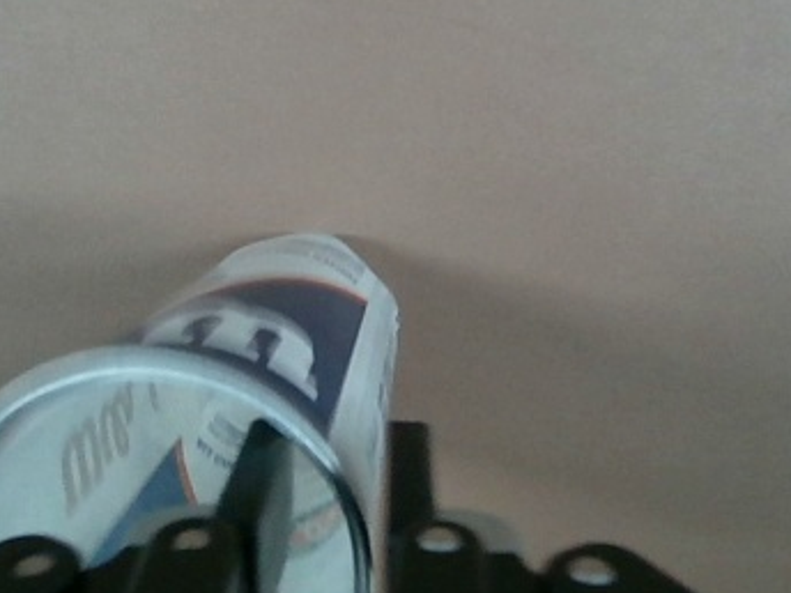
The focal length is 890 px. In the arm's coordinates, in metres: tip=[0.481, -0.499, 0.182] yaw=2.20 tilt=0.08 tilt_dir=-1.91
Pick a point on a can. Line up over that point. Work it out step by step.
Can: pixel (306, 336)
Where the gripper would land: (337, 509)
Gap right in the picture ≈ -0.010 m
Gap up in the picture ≈ 0.025 m
Picture right, in the arm's axes = (cos(yaw), sin(yaw)) = (cos(2.20), sin(2.20)) = (-0.589, 0.808)
Picture up, in the arm's axes = (-sin(yaw), cos(yaw)) = (-0.808, -0.589)
Move = gap right * picture right + gap up * picture up = -0.010 * (-0.589, 0.808) + 0.025 * (-0.808, -0.589) = (-0.014, -0.023) m
Goal = tip + move = (0.481, -0.499) + (-0.014, -0.023) = (0.467, -0.522) m
Distance to move = sqrt((-0.014)^2 + (-0.023)^2) = 0.027 m
Lined up before the move (within 0.02 m)? 0.027 >= 0.02, so no
